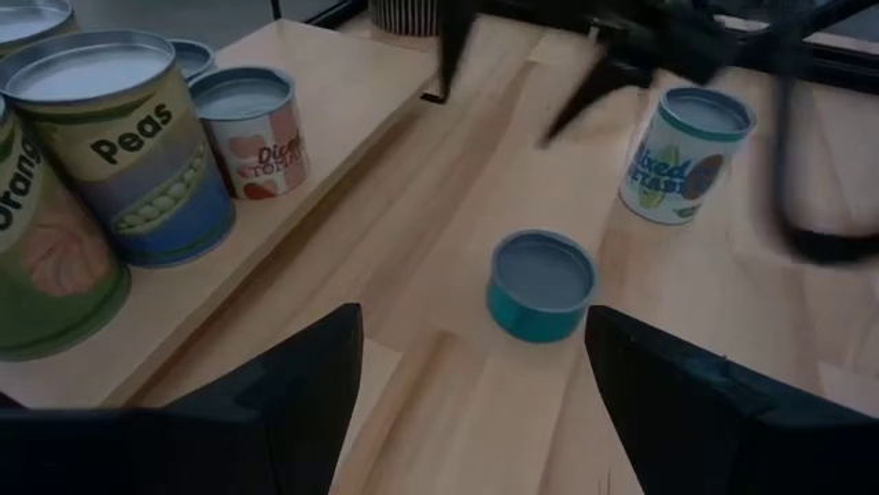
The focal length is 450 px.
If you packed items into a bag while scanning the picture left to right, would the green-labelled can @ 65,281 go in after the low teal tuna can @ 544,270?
no
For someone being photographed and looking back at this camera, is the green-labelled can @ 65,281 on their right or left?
right
